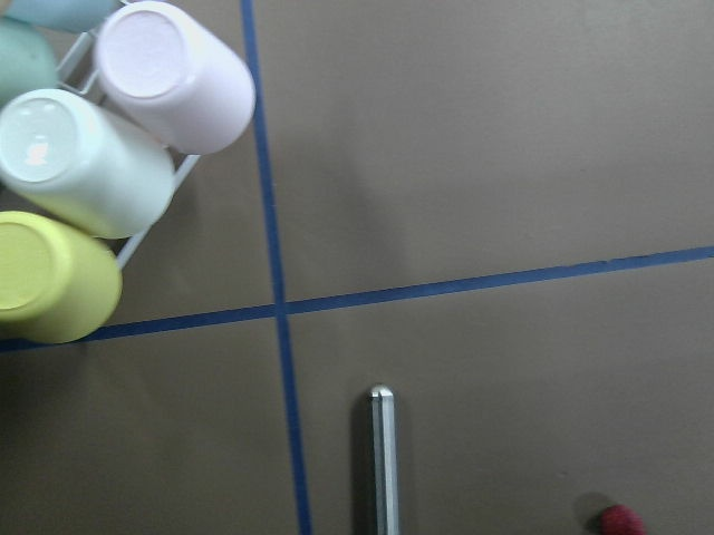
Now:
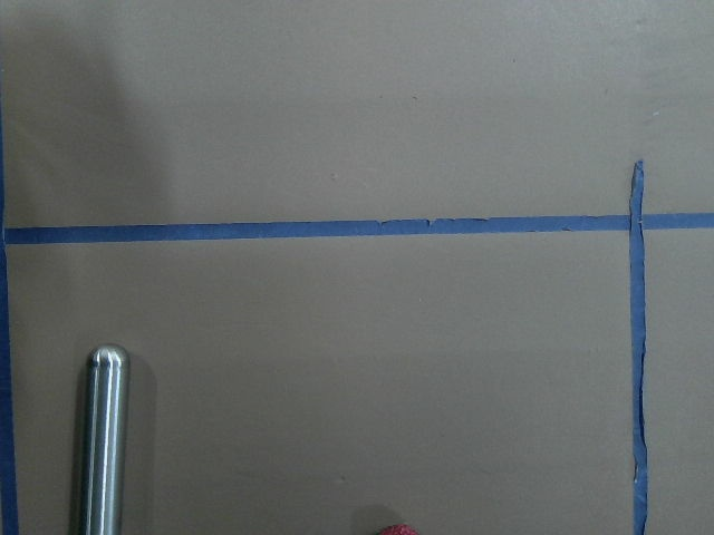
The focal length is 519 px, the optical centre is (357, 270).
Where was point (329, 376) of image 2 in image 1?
[544, 392]
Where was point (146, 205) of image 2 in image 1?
[390, 273]
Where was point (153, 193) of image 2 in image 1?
[394, 263]
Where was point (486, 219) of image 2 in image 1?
[649, 256]
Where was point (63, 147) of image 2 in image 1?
[323, 236]
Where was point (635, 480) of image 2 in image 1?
out of view
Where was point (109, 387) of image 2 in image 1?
[384, 414]
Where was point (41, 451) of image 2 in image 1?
[329, 474]
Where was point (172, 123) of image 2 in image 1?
[402, 209]
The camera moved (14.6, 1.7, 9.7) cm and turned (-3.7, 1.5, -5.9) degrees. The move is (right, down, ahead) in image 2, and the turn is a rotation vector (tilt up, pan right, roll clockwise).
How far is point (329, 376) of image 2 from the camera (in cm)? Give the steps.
Match in image 1: (544, 392)
Lens distortion: small
With the camera's turn undone = (544, 392) rotated by (3.7, -1.5, 5.9) degrees = (515, 374)
Shift in x = 515 - 329 = 186 px
Pixels from centre = 515 - 357 = 158 px
Depth = (focal length * move right - pixels from centre * move ahead) / shift = (519 * 14.6 - 158 * 9.7) / 186 = (7577.4 - 1532.6) / 186 = 6044.8 / 186 = 32.5 cm
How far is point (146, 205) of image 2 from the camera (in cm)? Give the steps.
Match in image 1: (390, 273)
Lens distortion: small
With the camera's turn undone = (390, 273) rotated by (3.7, -1.5, 5.9) degrees = (378, 242)
Shift in x = 378 - 146 = 232 px
Pixels from centre = 378 - 357 = 21 px
Depth = (focal length * move right - pixels from centre * move ahead) / shift = (519 * 14.6 - 21 * 9.7) / 232 = (7577.4 - 203.7) / 232 = 7373.7 / 232 = 31.8 cm
